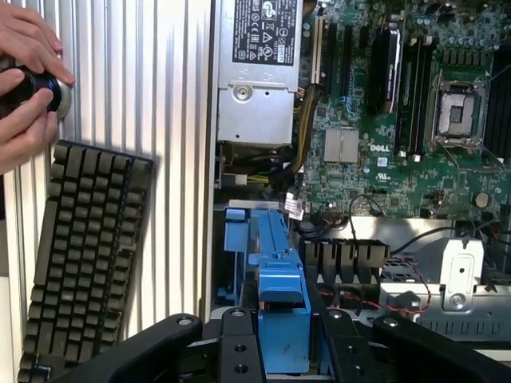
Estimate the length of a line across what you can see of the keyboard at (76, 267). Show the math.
Physical size ~ 12.1 cm
Endpoints: (36, 261), (129, 276)
Size in the image = sqrt((129 - 36)**2 + (276 - 261)**2) = 94 px
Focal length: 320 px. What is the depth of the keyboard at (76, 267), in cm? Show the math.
Depth = focal length * physical size / size in the image = 320 * 12.1 / 94 = 41.2 cm
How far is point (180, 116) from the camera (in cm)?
42.7
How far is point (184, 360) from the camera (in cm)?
9.5
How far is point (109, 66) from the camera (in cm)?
41.6
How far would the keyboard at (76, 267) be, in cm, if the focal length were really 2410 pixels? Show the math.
Depth = focal length * physical size / size in the image = 2410 * 12.1 / 94 = 310.2 cm
